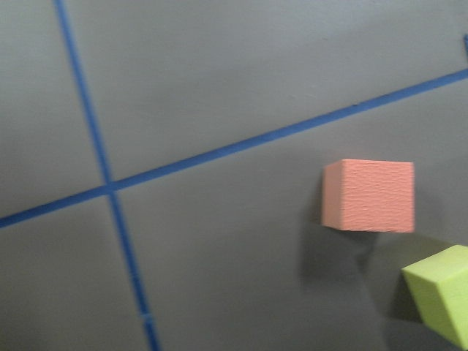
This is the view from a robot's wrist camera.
[request] Quick check: the pink-red block wider than 160 mm? Return a boolean.
[reply] false
[request] Report the depth value at the pink-red block.
[reply] Looks like 295 mm.
